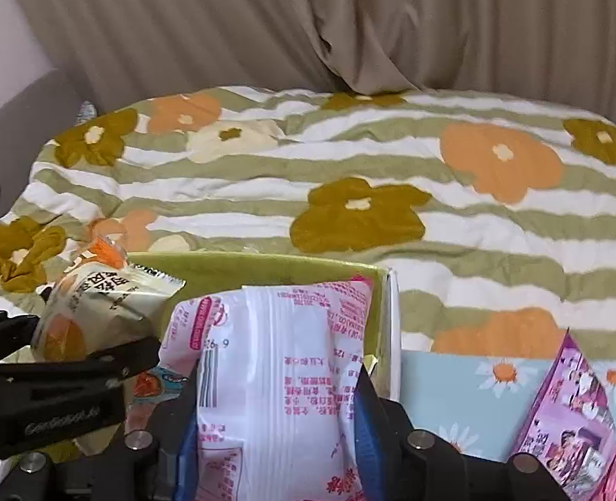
Tell me the distance between the spot at pixel (244, 158) and the spot at pixel (543, 408). In mm, please. Return JSON. Answer: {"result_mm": 767}
Estimate the camera's range to the spot at pixel (215, 338). In mm, please. Return JSON. Answer: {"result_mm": 95}
Where along the depth axis is the spot at pixel (366, 14), counting from the camera? In mm, please. Return JSON. Answer: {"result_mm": 838}
Find the real distance, not the image one, between the spot at pixel (419, 187) and the spot at pixel (95, 170). In mm, please. Return JSON. Answer: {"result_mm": 818}
